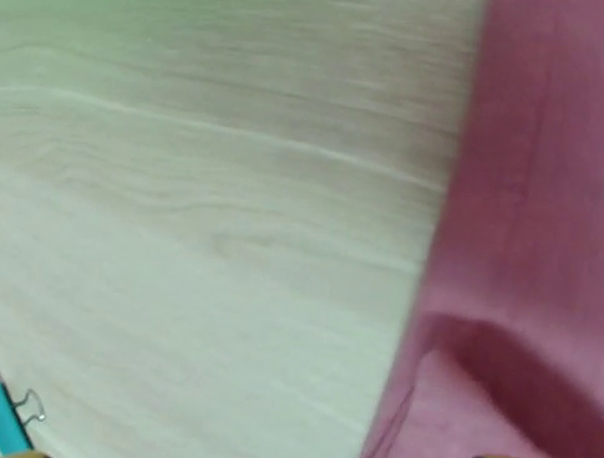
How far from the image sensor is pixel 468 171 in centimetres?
14.4

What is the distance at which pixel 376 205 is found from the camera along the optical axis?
15.8 cm

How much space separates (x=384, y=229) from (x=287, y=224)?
3.3 centimetres

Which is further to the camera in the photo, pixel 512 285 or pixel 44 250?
pixel 44 250

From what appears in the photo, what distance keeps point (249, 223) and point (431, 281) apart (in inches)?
2.56

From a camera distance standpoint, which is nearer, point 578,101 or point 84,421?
point 578,101

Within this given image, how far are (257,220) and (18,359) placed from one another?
184 millimetres

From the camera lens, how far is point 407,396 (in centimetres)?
15.7

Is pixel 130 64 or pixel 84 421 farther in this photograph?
pixel 84 421

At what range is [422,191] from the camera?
0.496 ft

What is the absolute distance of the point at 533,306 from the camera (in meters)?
0.138

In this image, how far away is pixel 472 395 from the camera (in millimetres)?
148

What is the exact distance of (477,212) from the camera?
14.4 centimetres

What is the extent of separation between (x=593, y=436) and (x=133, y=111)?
8.04 inches

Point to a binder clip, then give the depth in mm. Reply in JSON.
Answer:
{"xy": [1, 416], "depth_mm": 258}

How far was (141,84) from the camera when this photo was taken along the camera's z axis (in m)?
0.197

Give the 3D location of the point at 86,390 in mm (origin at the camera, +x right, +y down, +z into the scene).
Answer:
(-104, 79, 230)

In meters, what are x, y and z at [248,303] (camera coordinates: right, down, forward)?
(-0.018, 0.026, 0.182)
